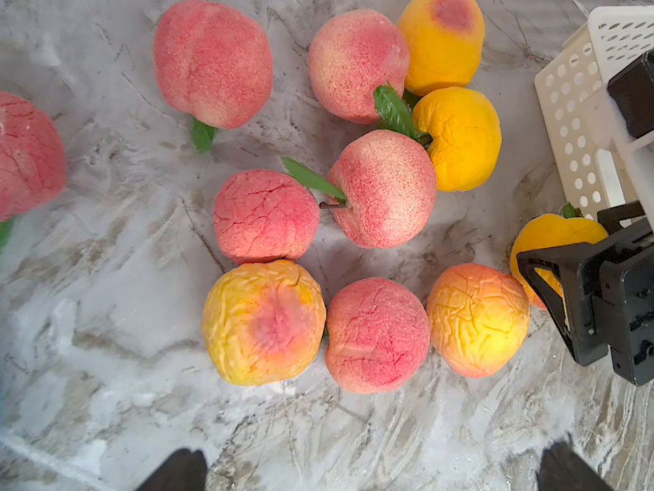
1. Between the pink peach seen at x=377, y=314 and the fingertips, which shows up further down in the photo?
the fingertips
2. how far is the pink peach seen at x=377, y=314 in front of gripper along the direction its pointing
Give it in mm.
137
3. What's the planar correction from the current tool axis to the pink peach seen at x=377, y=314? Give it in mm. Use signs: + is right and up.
(3, -67)
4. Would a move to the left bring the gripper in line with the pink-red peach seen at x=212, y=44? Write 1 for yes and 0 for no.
1
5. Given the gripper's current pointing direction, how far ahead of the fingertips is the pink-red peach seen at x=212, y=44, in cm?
19.7
